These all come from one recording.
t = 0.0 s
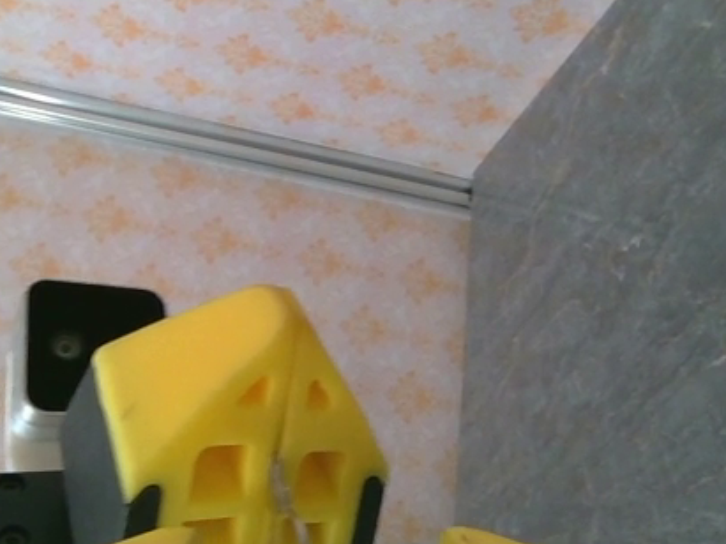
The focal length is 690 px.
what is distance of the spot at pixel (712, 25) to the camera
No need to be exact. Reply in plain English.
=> Seen from the camera, the spot at pixel (712, 25) lies at a depth of 435 mm.
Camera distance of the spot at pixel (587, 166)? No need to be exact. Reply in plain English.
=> Looking through the camera, the spot at pixel (587, 166) is about 552 mm away.
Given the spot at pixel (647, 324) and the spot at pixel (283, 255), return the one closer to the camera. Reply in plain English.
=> Of the spot at pixel (647, 324) and the spot at pixel (283, 255), the lower depth value goes to the spot at pixel (647, 324).
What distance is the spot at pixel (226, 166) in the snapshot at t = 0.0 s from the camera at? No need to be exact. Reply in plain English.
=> The spot at pixel (226, 166) in the snapshot at t = 0.0 s has a depth from the camera of 824 mm.
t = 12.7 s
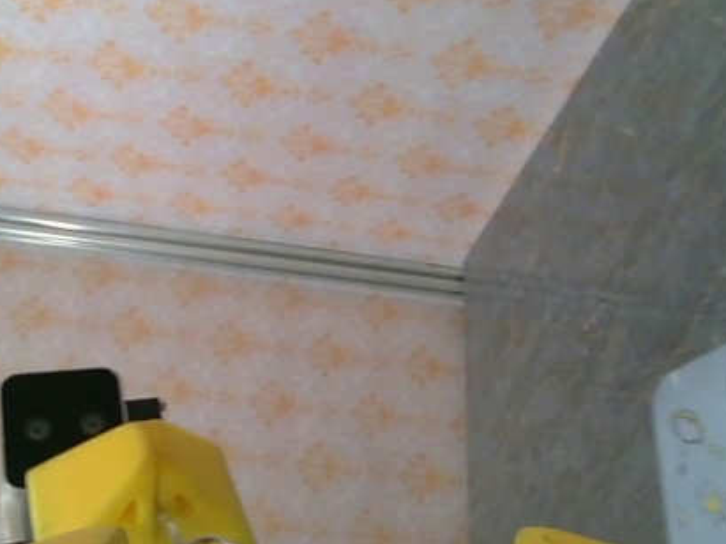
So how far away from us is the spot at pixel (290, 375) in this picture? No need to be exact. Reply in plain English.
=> From where the picture was taken, the spot at pixel (290, 375) is about 845 mm away.
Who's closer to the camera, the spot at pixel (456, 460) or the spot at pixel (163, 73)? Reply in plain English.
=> Comparing the spot at pixel (456, 460) with the spot at pixel (163, 73), the nearer to the camera is the spot at pixel (163, 73).
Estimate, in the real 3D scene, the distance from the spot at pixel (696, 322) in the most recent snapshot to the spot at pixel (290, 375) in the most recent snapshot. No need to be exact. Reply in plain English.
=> Measured in 3D, the distance from the spot at pixel (696, 322) in the most recent snapshot to the spot at pixel (290, 375) in the most recent snapshot is 535 mm.
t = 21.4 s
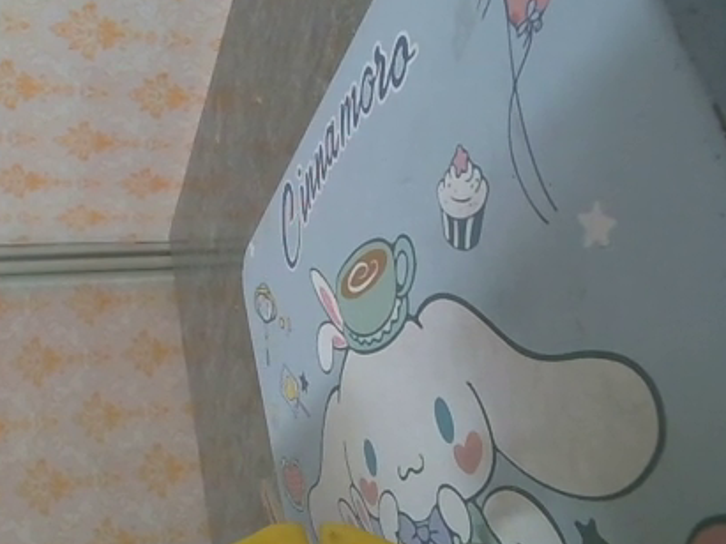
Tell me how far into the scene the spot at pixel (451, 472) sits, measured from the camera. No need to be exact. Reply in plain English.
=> The spot at pixel (451, 472) appears at a camera distance of 128 mm.
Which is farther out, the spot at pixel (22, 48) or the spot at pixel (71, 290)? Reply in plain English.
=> Between the spot at pixel (22, 48) and the spot at pixel (71, 290), the object deeper in the scene is the spot at pixel (71, 290).
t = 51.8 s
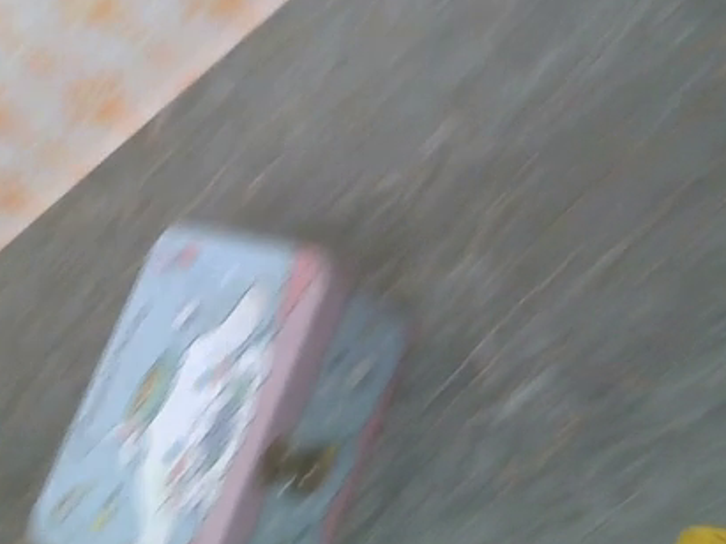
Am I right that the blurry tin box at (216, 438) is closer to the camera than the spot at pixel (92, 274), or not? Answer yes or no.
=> yes
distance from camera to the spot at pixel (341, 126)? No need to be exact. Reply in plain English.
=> In this image, the depth of the spot at pixel (341, 126) is roughly 436 mm.
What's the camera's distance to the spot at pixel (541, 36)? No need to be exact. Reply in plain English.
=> The spot at pixel (541, 36) sits 372 mm from the camera.
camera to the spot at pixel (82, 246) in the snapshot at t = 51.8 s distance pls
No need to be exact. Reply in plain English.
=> The spot at pixel (82, 246) in the snapshot at t = 51.8 s appears at a camera distance of 567 mm.
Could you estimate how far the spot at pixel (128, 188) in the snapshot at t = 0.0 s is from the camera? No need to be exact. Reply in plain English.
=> From the lens, the spot at pixel (128, 188) in the snapshot at t = 0.0 s is about 785 mm away.
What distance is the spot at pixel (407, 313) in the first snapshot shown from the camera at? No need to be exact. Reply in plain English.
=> The camera sees the spot at pixel (407, 313) in the first snapshot shown at a depth of 815 mm.
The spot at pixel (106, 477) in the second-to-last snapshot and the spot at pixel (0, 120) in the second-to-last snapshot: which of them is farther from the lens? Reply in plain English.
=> Between the spot at pixel (106, 477) in the second-to-last snapshot and the spot at pixel (0, 120) in the second-to-last snapshot, the more distant from the lens is the spot at pixel (106, 477) in the second-to-last snapshot.
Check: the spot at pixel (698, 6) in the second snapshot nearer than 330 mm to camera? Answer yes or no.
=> no
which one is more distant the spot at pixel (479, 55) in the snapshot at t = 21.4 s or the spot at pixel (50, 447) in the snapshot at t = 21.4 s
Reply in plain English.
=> Between the spot at pixel (479, 55) in the snapshot at t = 21.4 s and the spot at pixel (50, 447) in the snapshot at t = 21.4 s, the greater distance from the camera belongs to the spot at pixel (50, 447) in the snapshot at t = 21.4 s.
